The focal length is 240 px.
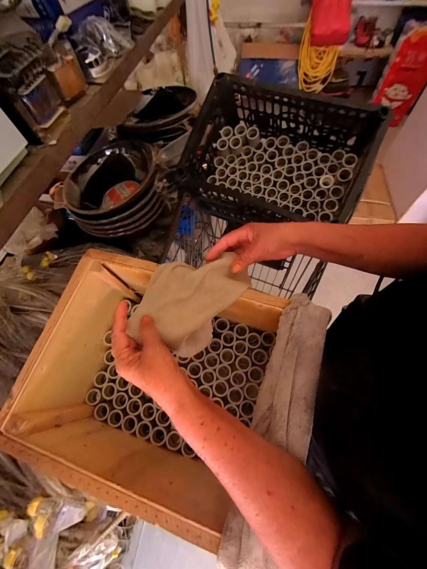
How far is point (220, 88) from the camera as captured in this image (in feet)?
1.900

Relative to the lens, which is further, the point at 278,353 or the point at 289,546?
the point at 278,353

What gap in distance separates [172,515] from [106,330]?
13.83 inches

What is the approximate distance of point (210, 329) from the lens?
0.402 meters

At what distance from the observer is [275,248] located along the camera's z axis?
366 millimetres

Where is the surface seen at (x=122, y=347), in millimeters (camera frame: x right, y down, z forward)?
(-110, 76, 292)

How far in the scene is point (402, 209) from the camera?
5.367ft

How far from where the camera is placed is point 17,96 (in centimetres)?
35.8

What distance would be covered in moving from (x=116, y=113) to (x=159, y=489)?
4.295 ft

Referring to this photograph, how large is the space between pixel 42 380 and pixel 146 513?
24.1 cm

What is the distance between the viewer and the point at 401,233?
0.337m

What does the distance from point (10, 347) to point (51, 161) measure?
1.976 ft

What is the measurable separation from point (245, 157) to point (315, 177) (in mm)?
197

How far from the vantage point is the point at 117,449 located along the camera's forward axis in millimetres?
385

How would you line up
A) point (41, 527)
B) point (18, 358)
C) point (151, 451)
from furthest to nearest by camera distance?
point (18, 358) → point (41, 527) → point (151, 451)

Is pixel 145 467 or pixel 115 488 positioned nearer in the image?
pixel 115 488

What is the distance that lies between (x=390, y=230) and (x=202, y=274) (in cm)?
28.0

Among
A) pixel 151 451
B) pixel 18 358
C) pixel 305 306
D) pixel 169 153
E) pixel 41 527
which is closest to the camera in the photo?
pixel 305 306

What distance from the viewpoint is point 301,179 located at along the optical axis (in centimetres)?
64.5

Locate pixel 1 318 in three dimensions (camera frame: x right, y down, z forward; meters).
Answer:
(-0.647, 0.103, 0.734)

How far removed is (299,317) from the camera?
33.5 centimetres

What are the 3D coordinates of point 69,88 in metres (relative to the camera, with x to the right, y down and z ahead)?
(-0.264, -0.360, 0.446)
